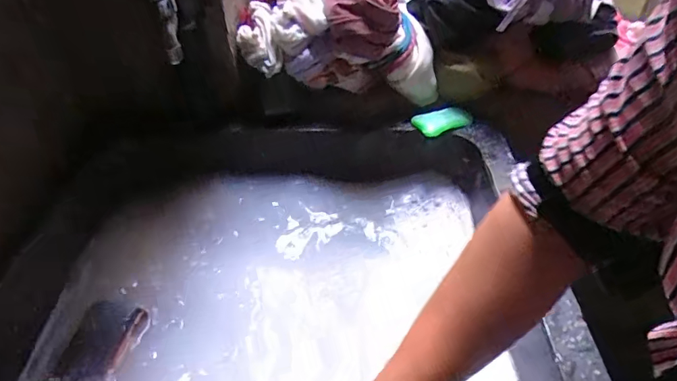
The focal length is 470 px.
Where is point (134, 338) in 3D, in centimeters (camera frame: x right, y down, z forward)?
(-21.8, 15.8, 50.6)

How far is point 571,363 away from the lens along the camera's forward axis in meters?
0.390

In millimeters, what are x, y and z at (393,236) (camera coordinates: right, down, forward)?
(74, 61, 631)

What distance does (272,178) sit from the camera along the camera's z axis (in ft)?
2.272

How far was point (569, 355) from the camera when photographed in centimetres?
39.5

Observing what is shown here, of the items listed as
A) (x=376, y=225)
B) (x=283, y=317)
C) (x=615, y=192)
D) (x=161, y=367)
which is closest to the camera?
(x=615, y=192)

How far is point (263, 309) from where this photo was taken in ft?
1.773

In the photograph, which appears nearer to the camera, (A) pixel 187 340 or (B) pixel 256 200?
(A) pixel 187 340

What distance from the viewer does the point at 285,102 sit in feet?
2.205

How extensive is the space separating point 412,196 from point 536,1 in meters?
0.298

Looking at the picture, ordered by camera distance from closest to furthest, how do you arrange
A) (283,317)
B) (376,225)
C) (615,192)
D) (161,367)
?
(615,192) → (161,367) → (283,317) → (376,225)

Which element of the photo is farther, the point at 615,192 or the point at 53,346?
the point at 53,346

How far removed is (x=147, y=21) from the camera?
1.593ft

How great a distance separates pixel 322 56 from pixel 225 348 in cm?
39.5

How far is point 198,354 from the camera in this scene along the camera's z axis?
1.641ft

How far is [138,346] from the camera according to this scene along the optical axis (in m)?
0.501

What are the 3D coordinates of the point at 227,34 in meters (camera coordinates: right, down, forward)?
(-0.148, -0.208, 0.629)

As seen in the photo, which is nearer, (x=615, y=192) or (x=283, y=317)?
(x=615, y=192)

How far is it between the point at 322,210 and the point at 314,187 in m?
0.051

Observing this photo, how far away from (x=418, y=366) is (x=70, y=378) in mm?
370

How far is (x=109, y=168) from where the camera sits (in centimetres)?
61.0

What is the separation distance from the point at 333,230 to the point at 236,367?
0.700 ft

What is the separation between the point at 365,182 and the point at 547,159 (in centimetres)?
41.0
